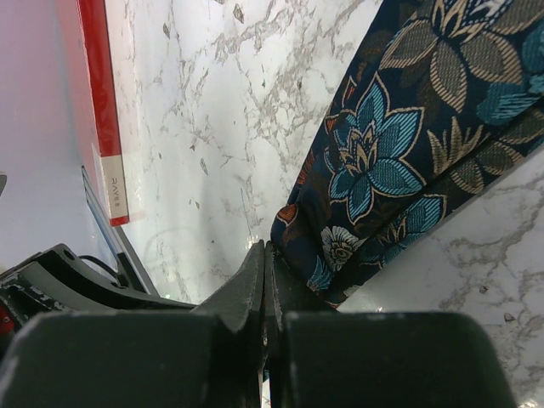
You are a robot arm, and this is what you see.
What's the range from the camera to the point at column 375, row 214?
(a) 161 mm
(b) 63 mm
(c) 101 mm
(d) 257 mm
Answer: c
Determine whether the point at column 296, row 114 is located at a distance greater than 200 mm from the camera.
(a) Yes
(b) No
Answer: b
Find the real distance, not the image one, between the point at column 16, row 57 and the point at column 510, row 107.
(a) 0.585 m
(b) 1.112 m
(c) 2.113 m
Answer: a
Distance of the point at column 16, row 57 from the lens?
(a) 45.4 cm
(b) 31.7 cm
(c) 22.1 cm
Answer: a
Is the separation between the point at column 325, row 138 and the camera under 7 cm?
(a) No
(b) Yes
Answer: a
